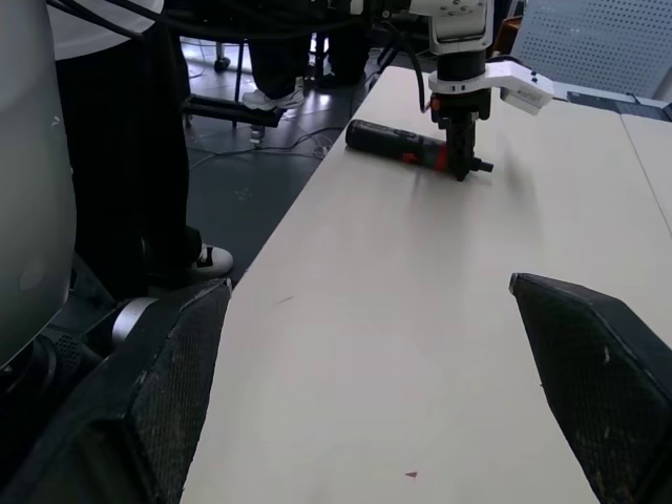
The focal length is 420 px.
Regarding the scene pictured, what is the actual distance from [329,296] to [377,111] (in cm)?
33.1

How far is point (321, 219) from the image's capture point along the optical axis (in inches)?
15.51

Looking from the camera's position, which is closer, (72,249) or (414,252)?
(72,249)

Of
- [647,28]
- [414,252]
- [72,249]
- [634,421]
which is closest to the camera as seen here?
[634,421]

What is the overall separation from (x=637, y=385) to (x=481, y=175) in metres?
0.448

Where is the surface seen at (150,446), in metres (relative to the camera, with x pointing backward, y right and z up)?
(-0.060, -0.027, -0.029)

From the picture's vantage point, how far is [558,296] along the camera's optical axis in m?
0.083

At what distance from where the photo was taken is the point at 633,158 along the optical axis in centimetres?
54.9

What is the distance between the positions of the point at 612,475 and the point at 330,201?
0.365m

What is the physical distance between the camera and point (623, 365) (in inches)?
2.54

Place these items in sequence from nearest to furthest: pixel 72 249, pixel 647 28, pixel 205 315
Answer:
pixel 205 315, pixel 72 249, pixel 647 28

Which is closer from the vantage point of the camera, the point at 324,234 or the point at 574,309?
the point at 574,309

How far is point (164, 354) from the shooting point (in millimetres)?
66

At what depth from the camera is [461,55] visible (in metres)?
0.396

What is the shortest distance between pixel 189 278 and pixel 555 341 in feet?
4.280

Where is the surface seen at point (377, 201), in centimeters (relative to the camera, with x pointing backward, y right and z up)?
(-42.6, 4.5, 5.2)

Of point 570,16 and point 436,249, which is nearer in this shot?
point 436,249

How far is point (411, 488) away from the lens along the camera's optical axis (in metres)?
0.227

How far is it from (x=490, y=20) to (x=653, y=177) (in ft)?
1.031

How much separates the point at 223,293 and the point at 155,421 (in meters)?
0.039

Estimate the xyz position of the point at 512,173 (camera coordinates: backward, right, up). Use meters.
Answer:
(-0.486, 0.210, 0.092)

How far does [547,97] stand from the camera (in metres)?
0.421

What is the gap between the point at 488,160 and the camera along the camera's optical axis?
1.652ft
